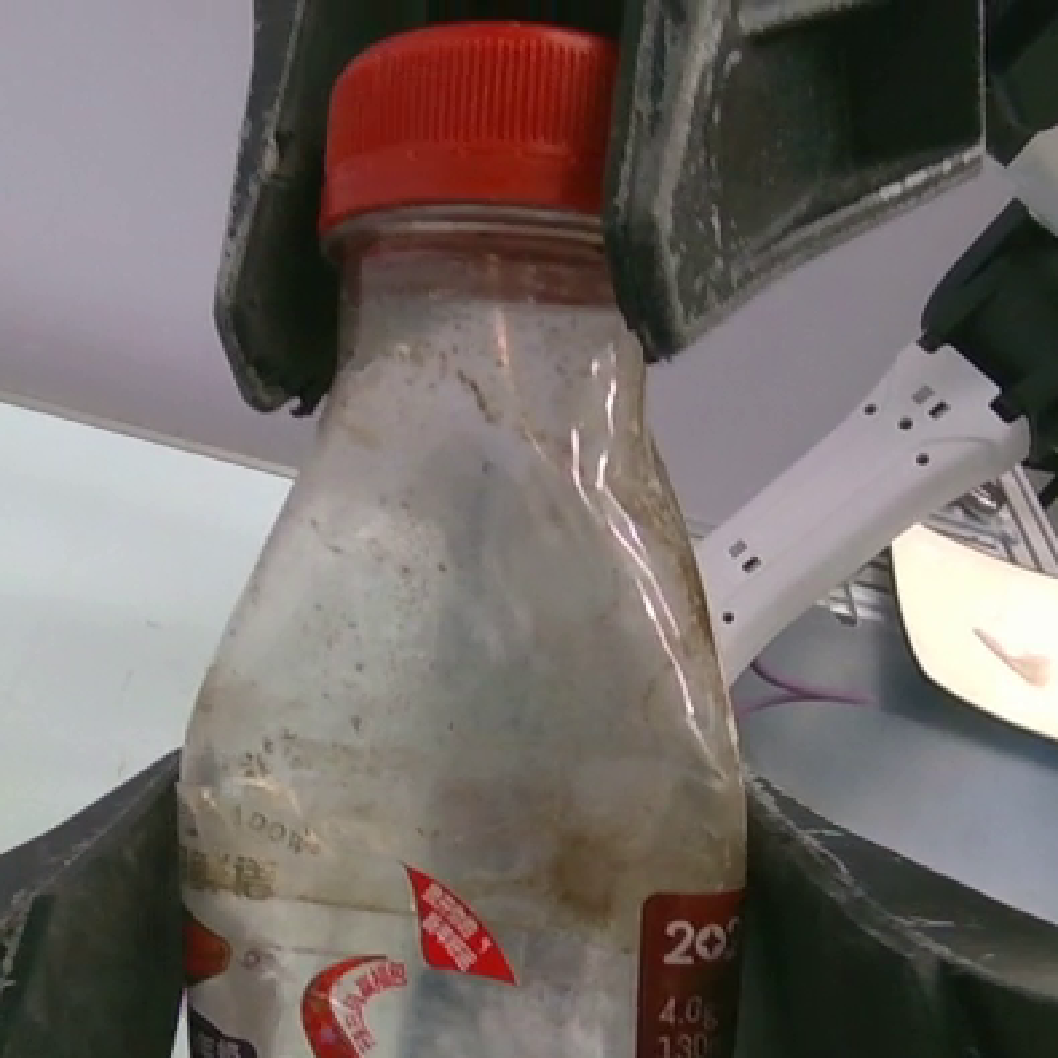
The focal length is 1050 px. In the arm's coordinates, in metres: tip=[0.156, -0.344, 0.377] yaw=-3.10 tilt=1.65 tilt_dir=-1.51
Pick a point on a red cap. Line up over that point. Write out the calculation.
Red cap: at (459, 113)
Spot straight below the gripper: (446, 775)
Error right in the image ≈ -0.020 m
Error up in the image ≈ 0.020 m
Image right, in the arm's axes = (cos(yaw), sin(yaw)) = (cos(-3.10), sin(-3.10)) = (-0.999, -0.042)
Image up, in the arm's axes = (-sin(yaw), cos(yaw)) = (0.042, -0.999)
Move = error right × image right + error up × image up = -0.020 × (-0.999, -0.042) + 0.020 × (0.042, -0.999) = (0.021, -0.019) m
Target = tip + move = (0.156, -0.344) + (0.021, -0.019) = (0.177, -0.363) m
Distance to move = √(0.021² + (-0.019)²) = 0.028 m
Lined up before moving (within 0.02 m)? 0.028 ≥ 0.02, so no
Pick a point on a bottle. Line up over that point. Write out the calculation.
Bottle: at (464, 842)
Spot straight below the gripper: (446, 775)
Error right in the image ≈ -0.006 m
Error up in the image ≈ -0.032 m
Image right, in the arm's axes = (cos(yaw), sin(yaw)) = (cos(-3.10), sin(-3.10)) = (-0.999, -0.042)
Image up, in the arm's axes = (-sin(yaw), cos(yaw)) = (0.042, -0.999)
Move = error right × image right + error up × image up = -0.006 × (-0.999, -0.042) + (-0.032) × (0.042, -0.999) = (0.005, 0.032) m
Target = tip + move = (0.156, -0.344) + (0.005, 0.032) = (0.161, -0.312) m
Distance to move = √(0.005² + 0.032²) = 0.032 m
Lined up before moving (within 0.02 m)? 0.032 ≥ 0.02, so no
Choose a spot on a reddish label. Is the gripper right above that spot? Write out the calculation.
Reddish label: at (684, 1032)
Spot straight below the gripper: (446, 775)
Error right in the image ≈ 0.021 m
Error up in the image ≈ -0.045 m
Image right, in the arm's axes = (cos(yaw), sin(yaw)) = (cos(-3.10), sin(-3.10)) = (-0.999, -0.042)
Image up, in the arm's axes = (-sin(yaw), cos(yaw)) = (0.042, -0.999)
Move = error right × image right + error up × image up = 0.021 × (-0.999, -0.042) + (-0.045) × (0.042, -0.999) = (-0.023, 0.044) m
Target = tip + move = (0.156, -0.344) + (-0.023, 0.044) = (0.133, -0.300) m
Distance to move = √((-0.023)² + 0.044²) = 0.050 m
Lined up (within 0.02 m)? 0.050 ≥ 0.02, so no
